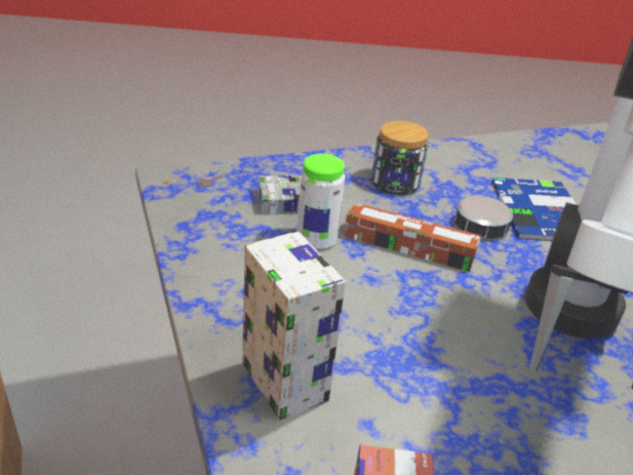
[request] Let me know the depth of the can at x=483, y=218.
(A) 537 millimetres
(B) 995 millimetres
[reply] B
[request] Which of the spot at pixel x=599, y=307 and the spot at pixel x=438, y=205 is the camera farther from?
(A) the spot at pixel x=599, y=307
(B) the spot at pixel x=438, y=205
[reply] B
[request] Identify whichever of the spot at pixel x=248, y=372 and the box at x=279, y=194 lies farther from the camera.
(A) the spot at pixel x=248, y=372
(B) the box at x=279, y=194
[reply] B
[request] Tell me if the spot at pixel x=45, y=446 is beyond 900 millimetres from the camera.
(A) Yes
(B) No
[reply] A
[request] If I'm looking through this camera, how far away is the spot at pixel x=361, y=183?
(A) 754 millimetres
(B) 1688 millimetres
(C) 1128 millimetres
(D) 2527 millimetres
[reply] C
[request] Give me the range from the camera to the spot at pixel x=473, y=206.
(A) 510 millimetres
(B) 1021 millimetres
(C) 2046 millimetres
[reply] B
